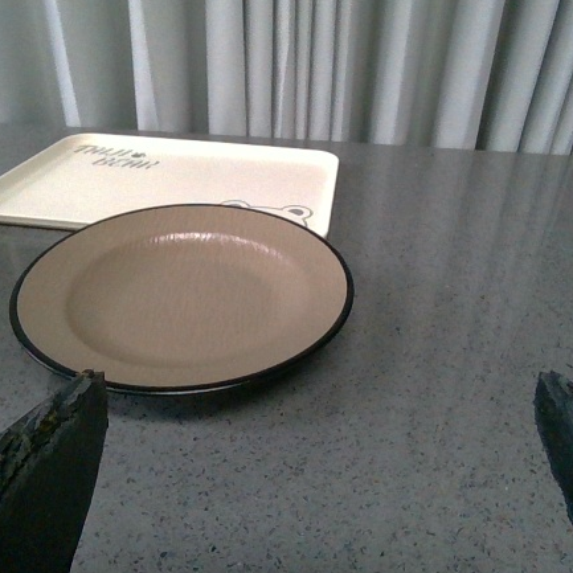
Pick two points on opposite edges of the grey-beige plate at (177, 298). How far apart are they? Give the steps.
Real size ≈ 21.2 cm
Edge pixels: (12, 299), (352, 299)
Size in pixels = 352 - 12 = 340 px
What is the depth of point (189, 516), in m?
0.252
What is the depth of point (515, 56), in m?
0.698
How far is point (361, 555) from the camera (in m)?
0.237
